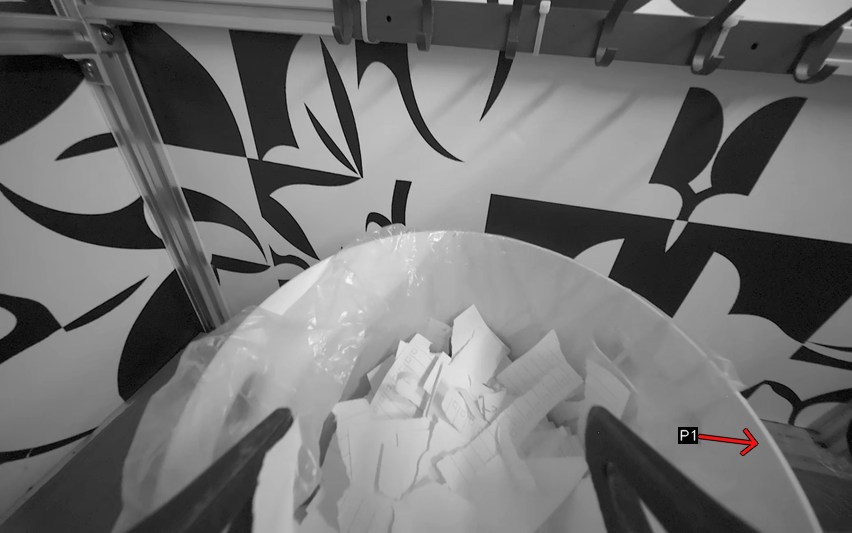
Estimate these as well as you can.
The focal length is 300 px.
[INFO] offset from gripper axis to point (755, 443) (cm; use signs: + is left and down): [-15, 4]
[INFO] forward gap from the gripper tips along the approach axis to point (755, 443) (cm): 2
